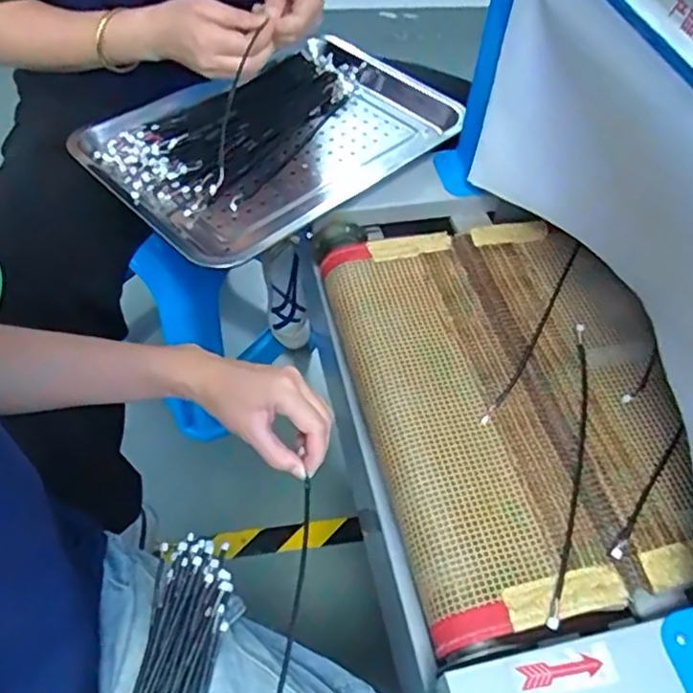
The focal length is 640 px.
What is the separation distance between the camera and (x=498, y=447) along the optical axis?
534 mm

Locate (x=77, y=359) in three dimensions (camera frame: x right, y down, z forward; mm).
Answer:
(-198, 9, 470)

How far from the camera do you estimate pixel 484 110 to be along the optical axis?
0.69 metres

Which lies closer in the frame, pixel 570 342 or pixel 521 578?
pixel 521 578

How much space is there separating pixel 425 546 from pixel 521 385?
174 mm

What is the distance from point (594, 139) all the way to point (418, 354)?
9.21 inches

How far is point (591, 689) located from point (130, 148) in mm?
673

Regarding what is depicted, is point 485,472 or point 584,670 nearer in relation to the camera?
point 584,670

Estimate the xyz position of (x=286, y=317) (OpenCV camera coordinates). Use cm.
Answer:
(-10.4, -5.1, 111.6)

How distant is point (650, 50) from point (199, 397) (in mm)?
391

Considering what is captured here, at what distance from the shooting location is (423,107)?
788 mm

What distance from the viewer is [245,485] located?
44.86 inches

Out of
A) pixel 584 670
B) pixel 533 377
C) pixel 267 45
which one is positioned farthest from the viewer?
pixel 267 45

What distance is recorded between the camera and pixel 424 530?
503 millimetres

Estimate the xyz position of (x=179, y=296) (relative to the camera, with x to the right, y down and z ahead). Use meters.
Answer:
(-0.245, -0.074, 0.938)

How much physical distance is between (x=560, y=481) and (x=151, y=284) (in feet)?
2.19

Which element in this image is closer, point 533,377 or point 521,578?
point 521,578

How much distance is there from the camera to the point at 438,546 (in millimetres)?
494

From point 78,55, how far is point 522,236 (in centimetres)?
53.3

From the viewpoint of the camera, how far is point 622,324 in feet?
2.04

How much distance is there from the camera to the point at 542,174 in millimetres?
610

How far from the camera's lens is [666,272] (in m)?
0.47

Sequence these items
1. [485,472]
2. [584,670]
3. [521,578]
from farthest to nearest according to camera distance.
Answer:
1. [485,472]
2. [521,578]
3. [584,670]
